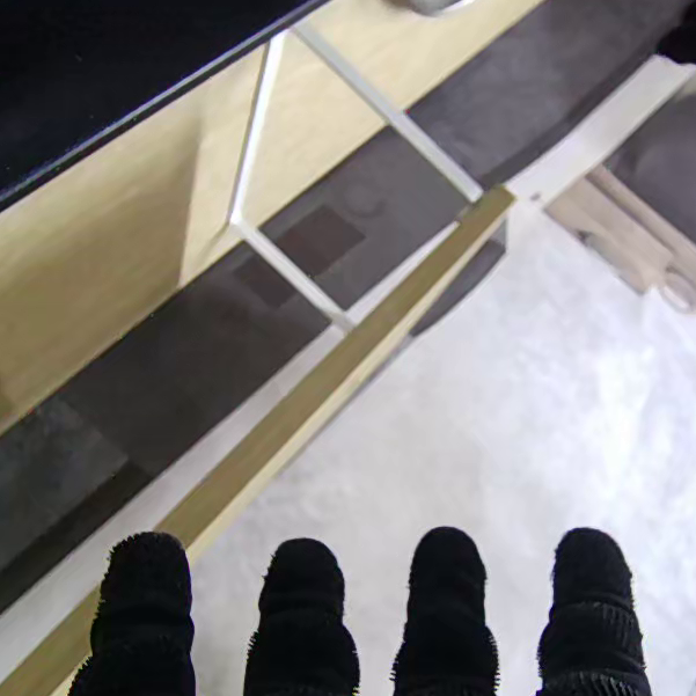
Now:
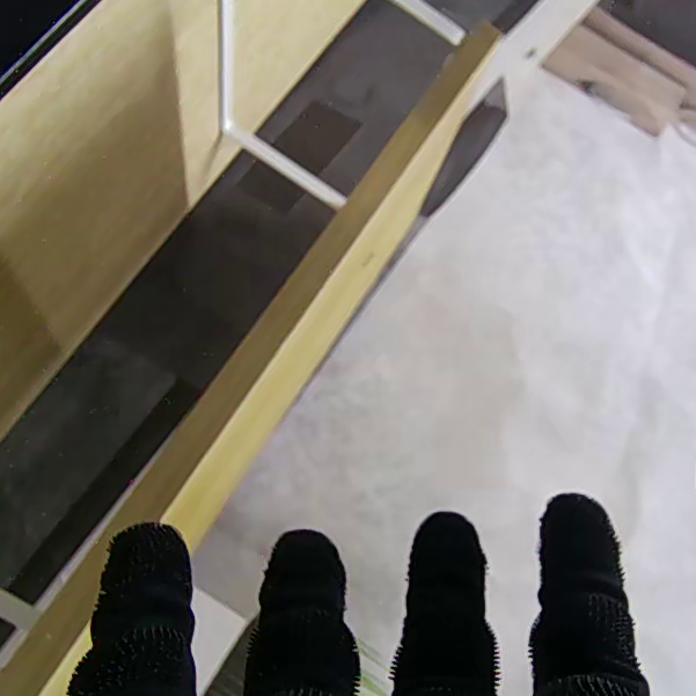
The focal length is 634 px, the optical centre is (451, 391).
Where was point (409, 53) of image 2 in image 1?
[427, 179]
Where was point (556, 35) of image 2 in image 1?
[561, 184]
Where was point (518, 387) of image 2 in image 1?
[477, 520]
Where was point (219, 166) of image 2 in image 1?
[217, 252]
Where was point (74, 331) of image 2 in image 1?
[31, 394]
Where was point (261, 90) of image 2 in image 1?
[274, 189]
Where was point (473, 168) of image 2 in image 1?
[465, 296]
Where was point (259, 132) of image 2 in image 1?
[264, 227]
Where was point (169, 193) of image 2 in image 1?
[162, 273]
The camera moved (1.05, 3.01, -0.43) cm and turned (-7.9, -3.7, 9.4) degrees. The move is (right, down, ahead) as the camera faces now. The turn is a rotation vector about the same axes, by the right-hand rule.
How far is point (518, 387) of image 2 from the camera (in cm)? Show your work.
Match in image 1: (477, 520)
Lens distortion: small
Corrected for the turn = (477, 520) rotated by (7.9, 3.7, -9.4) degrees = (531, 423)
Disparity in y = 423 - 387 = 36 px
Pixels from centre = 423 - 391 = 32 px
Depth = (focal length * move down - pixels from centre * move ahead) / disparity = (634 * 3.01 - 32 * (-0.43)) / 36 = (1908.34 - (-13.76)) / 36 = 1922.1 / 36 = 53.4 cm
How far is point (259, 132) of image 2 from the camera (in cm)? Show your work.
Match in image 1: (264, 227)
Lens distortion: small
Corrected for the turn = (264, 227) rotated by (7.9, 3.7, -9.4) degrees = (269, 165)
Disparity in y = 165 - 132 = 33 px
Pixels from centre = 165 - 391 = -226 px
Depth = (focal length * move down - pixels from centre * move ahead) / disparity = (634 * 3.01 - (-226) * (-0.43)) / 33 = (1908.34 - 97.18) / 33 = 1811.16 / 33 = 54.9 cm
